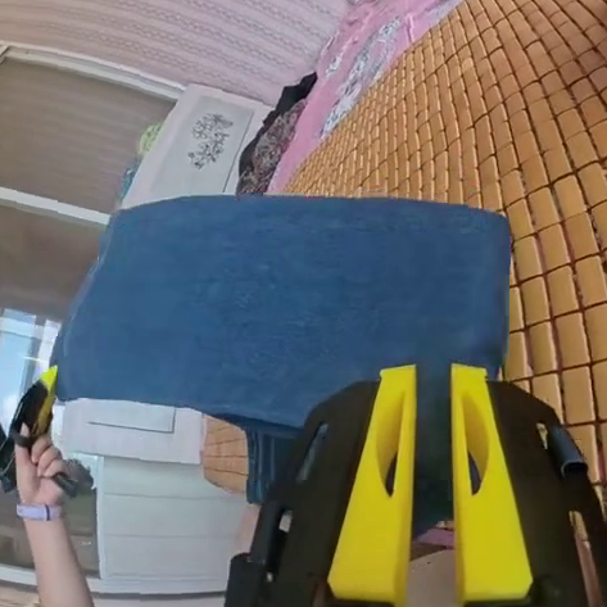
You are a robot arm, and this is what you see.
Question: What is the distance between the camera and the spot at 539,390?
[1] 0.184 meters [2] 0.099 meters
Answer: [1] 0.184 meters

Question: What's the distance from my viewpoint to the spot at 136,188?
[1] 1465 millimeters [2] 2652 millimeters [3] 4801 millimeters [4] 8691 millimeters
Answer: [1] 1465 millimeters

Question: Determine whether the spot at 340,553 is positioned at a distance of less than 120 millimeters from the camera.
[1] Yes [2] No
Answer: [1] Yes

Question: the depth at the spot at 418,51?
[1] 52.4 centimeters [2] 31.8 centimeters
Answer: [1] 52.4 centimeters

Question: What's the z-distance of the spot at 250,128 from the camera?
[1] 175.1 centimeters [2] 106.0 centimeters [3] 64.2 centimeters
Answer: [1] 175.1 centimeters

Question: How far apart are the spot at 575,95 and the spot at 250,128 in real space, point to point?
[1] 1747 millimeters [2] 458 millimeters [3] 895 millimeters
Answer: [1] 1747 millimeters

